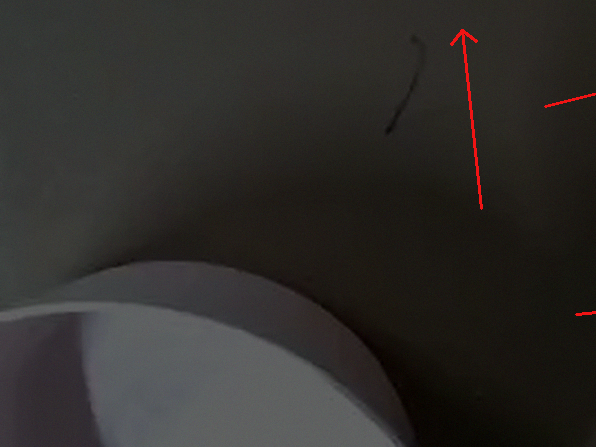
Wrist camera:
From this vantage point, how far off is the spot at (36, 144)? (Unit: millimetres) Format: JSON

{"answer_mm": 185}

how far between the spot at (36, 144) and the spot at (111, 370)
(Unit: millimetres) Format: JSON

{"answer_mm": 53}

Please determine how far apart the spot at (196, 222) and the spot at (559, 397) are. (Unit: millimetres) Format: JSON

{"answer_mm": 88}

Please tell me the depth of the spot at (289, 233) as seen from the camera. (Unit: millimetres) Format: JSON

{"answer_mm": 182}

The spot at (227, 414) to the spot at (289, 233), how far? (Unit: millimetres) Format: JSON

{"answer_mm": 48}

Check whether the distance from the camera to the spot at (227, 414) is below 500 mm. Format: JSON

{"answer": true}

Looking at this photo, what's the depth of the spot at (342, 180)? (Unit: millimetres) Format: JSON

{"answer_mm": 176}

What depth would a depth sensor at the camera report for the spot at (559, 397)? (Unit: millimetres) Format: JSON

{"answer_mm": 185}

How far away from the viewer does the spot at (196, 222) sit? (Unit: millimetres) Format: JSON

{"answer_mm": 186}

